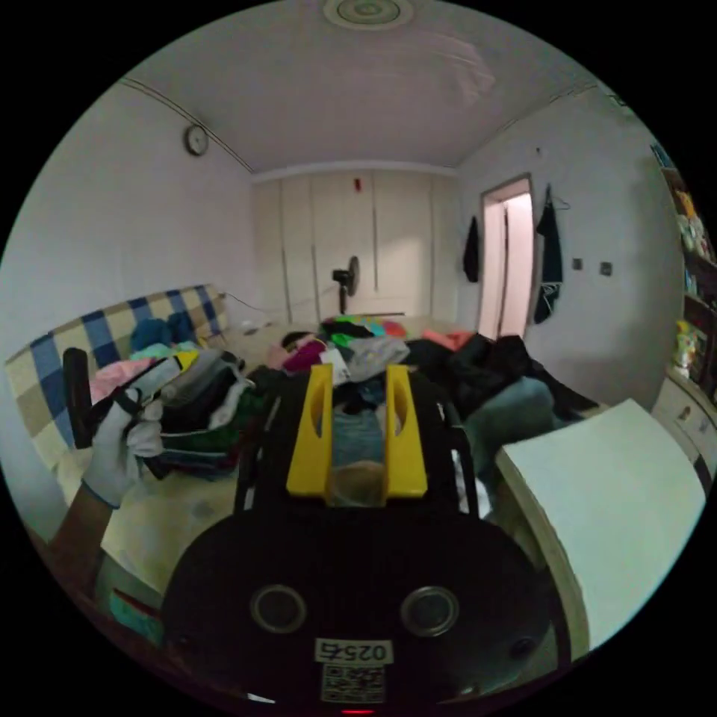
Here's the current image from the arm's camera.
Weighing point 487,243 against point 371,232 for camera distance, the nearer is point 487,243.
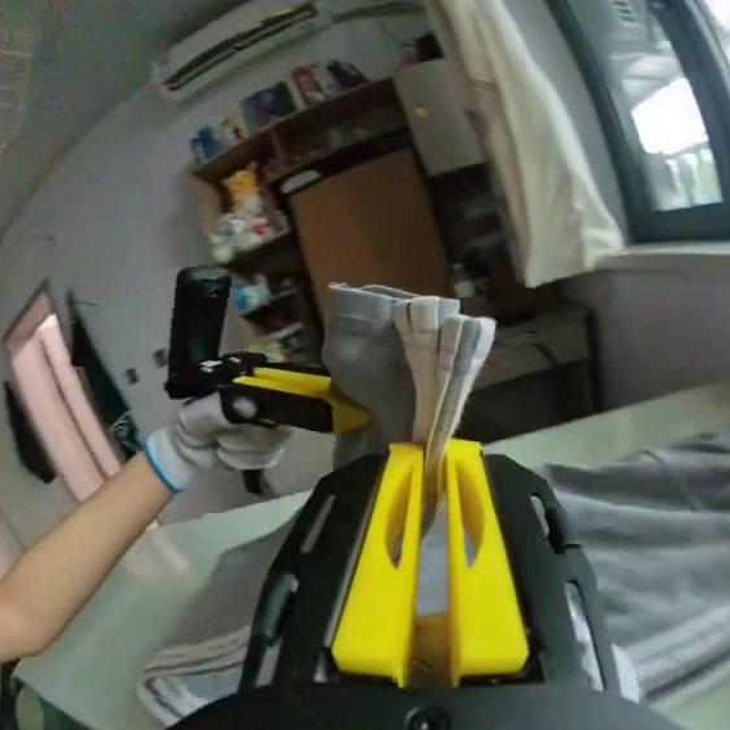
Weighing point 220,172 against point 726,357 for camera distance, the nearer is point 726,357.
